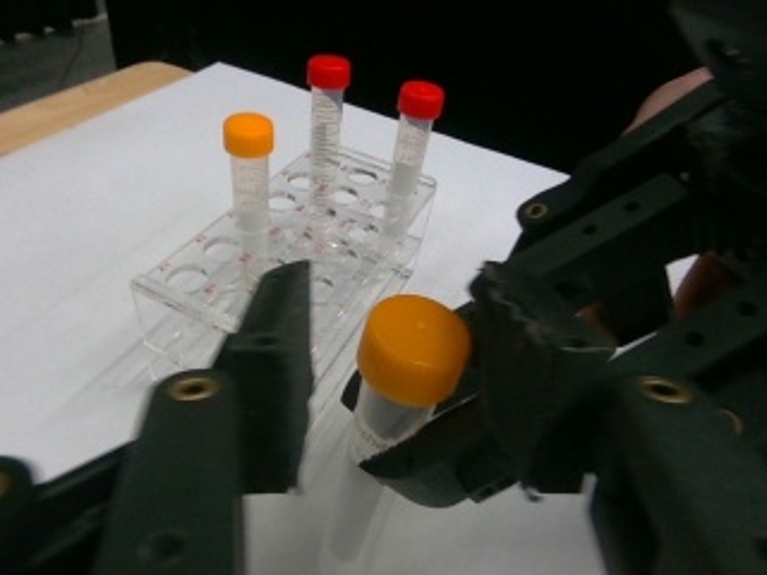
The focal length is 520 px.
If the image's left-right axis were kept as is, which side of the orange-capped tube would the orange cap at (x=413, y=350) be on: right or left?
Right

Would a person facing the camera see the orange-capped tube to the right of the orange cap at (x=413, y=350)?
Yes

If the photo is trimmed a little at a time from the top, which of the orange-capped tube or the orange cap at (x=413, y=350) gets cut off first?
The orange-capped tube

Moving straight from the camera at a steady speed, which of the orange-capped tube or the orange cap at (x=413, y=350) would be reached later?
The orange-capped tube

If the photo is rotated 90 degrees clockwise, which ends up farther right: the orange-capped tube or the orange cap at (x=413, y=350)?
The orange-capped tube

